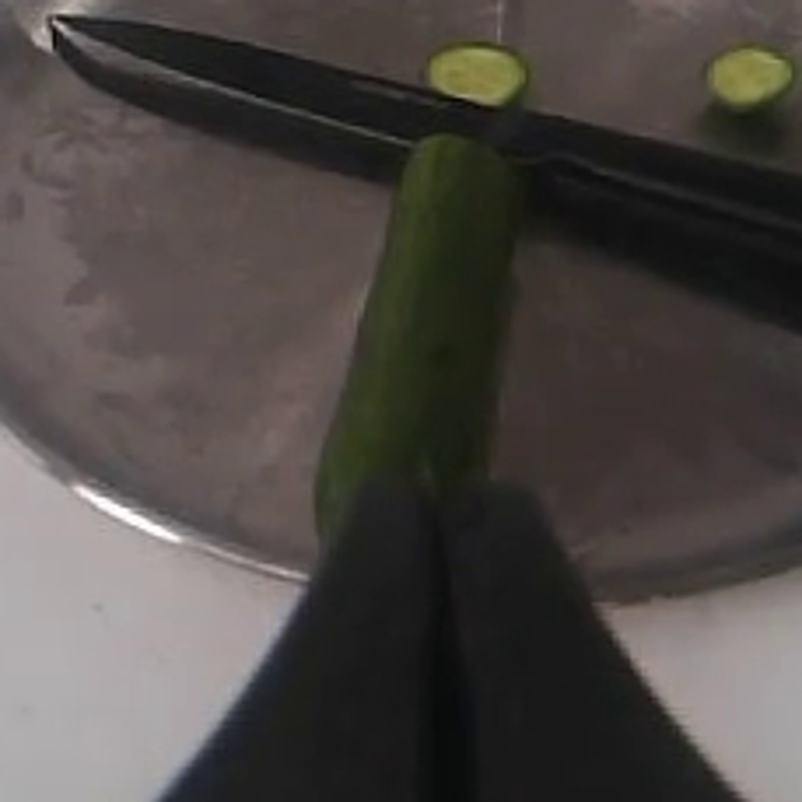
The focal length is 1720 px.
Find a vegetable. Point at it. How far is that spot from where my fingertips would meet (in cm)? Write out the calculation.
Where the fingertips would meet: pixel (442, 609), depth ≈ 12.0 cm
Vegetable: pixel (418, 401), depth ≈ 30.7 cm
Forward = object depth - fingertip depth = 30.7 - 12.0 = 18.7 cm
Right of the fingertips ≈ -0.2 cm
Down from the fingertips ≈ 1.3 cm
Distance = √(forward² + right² + down²) = √(18.7² + (-0.2)² + 1.3²) = 18.7 cm
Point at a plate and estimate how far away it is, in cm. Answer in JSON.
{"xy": [138, 288], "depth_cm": 36.0}
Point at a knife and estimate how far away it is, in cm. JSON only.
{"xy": [639, 194], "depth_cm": 37.9}
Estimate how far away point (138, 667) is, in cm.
29.1
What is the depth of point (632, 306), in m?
0.360
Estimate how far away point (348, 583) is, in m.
0.100
